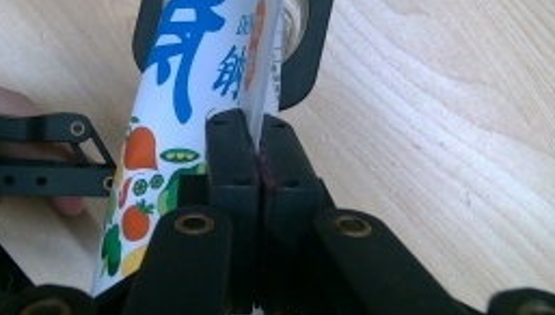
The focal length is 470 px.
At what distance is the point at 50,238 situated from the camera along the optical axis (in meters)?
0.251

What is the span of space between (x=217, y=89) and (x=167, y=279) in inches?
3.54

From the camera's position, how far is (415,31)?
0.277 metres

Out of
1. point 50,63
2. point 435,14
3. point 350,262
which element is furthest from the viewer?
point 435,14

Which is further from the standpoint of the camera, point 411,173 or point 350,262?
point 411,173

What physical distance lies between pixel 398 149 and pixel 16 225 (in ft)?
0.722

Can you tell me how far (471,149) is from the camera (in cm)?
28.4

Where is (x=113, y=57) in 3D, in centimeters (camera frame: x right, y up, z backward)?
(-9.3, 5.7, -25.3)

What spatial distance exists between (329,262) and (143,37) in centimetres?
13.9

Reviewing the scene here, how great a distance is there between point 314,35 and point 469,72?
0.134m

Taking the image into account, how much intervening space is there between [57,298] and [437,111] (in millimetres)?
256

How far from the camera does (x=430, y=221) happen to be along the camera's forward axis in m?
0.281

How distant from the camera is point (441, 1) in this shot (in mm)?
279

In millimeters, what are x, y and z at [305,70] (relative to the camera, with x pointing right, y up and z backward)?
(10, 34, -186)

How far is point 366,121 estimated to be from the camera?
0.275 meters

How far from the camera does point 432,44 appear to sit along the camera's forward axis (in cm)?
27.9

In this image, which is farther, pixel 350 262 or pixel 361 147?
pixel 361 147

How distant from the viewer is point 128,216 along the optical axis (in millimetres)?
142

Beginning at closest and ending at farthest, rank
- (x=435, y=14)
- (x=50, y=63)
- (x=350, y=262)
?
(x=350, y=262)
(x=50, y=63)
(x=435, y=14)

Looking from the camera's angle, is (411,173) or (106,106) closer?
(106,106)

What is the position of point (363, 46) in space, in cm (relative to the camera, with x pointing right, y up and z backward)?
(4.8, 6.3, -27.4)

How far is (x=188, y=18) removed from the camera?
139 mm
